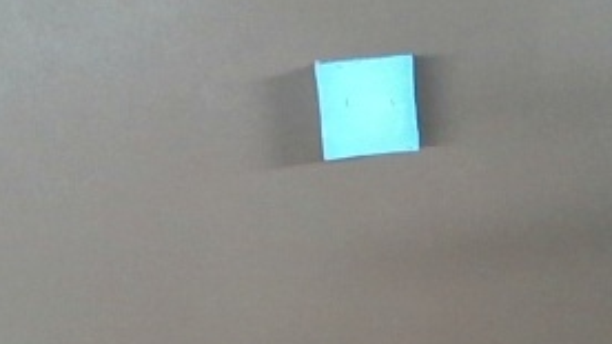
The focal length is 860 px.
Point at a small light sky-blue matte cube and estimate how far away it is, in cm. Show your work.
Position in the image: (366, 94)
Endpoints: (363, 58), (373, 155)
Apparent size = sqrt((373 - 363)^2 + (155 - 58)^2) = 98 px
Actual size ≈ 6.0 cm
Depth = focal length * actual size / apparent size = 860 * 6.0 / 98 = 52.7 cm
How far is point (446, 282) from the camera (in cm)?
62.6
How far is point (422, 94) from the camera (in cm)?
59.2
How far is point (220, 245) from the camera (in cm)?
62.4
